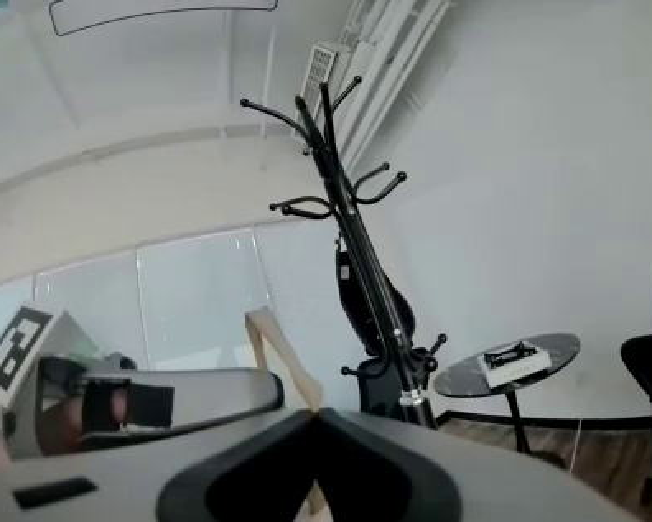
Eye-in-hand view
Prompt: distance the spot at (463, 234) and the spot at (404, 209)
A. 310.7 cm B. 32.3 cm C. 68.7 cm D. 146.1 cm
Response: C. 68.7 cm

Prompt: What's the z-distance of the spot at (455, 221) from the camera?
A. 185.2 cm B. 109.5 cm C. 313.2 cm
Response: A. 185.2 cm

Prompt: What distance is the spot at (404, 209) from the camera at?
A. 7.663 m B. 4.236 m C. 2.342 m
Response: C. 2.342 m

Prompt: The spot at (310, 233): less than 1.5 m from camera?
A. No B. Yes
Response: A. No

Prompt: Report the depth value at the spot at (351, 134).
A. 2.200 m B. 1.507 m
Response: A. 2.200 m

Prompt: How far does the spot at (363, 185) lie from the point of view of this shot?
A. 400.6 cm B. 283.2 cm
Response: B. 283.2 cm

